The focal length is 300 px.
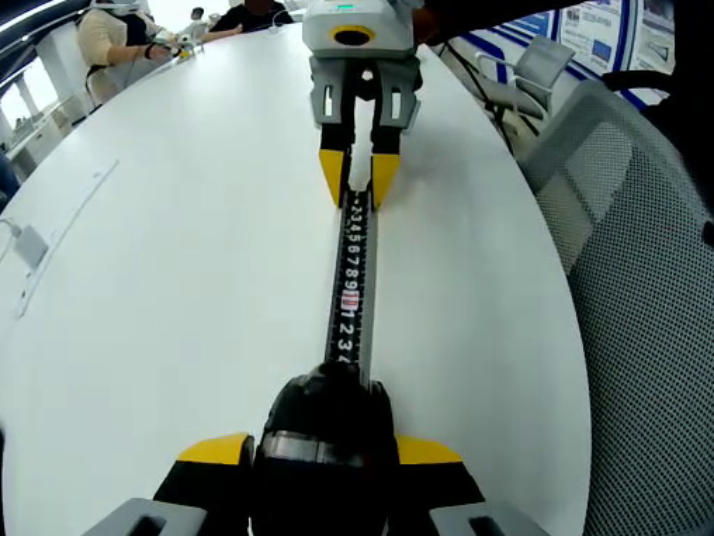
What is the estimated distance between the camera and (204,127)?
385mm

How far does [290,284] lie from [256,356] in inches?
2.26

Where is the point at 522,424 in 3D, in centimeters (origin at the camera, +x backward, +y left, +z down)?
(-15.1, -10.9, 9.5)

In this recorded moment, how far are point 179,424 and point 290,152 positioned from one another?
0.288 metres

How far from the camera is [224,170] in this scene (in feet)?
0.988

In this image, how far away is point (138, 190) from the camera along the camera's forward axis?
29.7 centimetres

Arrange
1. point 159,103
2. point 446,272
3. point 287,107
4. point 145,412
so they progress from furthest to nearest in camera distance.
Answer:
1. point 159,103
2. point 287,107
3. point 446,272
4. point 145,412

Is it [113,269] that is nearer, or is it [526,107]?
[113,269]

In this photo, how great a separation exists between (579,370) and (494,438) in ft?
0.303

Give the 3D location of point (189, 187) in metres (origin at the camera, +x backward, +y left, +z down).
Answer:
(-0.287, 0.184, -0.095)

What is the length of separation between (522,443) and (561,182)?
279 mm

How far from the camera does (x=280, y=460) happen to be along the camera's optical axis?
7.1cm

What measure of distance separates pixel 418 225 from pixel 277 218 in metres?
0.120

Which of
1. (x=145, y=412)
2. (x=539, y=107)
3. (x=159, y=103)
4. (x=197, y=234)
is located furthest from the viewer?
(x=539, y=107)

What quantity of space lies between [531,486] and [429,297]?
0.151m

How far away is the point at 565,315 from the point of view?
0.644ft

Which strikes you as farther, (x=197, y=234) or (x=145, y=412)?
(x=197, y=234)

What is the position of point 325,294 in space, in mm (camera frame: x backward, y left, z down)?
(-205, 22, 18)

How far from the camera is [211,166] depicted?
0.310 m

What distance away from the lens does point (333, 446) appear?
0.073m

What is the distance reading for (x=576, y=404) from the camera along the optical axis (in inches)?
6.09

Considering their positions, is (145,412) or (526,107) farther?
(526,107)

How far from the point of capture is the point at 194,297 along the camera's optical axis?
0.203m
